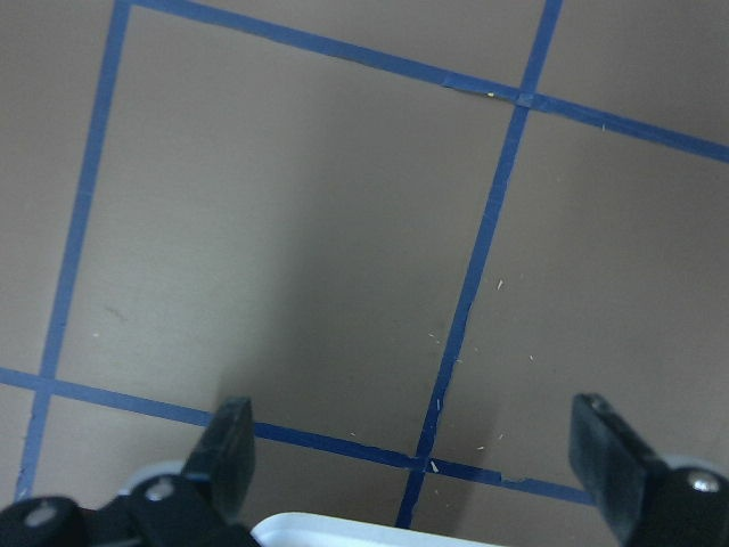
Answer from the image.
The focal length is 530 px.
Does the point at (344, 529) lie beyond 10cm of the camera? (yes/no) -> Yes
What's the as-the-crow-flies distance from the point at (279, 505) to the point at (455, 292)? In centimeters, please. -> 17.7cm
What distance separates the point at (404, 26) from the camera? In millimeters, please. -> 315mm
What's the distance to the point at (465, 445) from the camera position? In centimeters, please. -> 34.4cm
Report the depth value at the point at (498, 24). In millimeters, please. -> 317mm
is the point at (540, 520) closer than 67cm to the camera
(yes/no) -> Yes
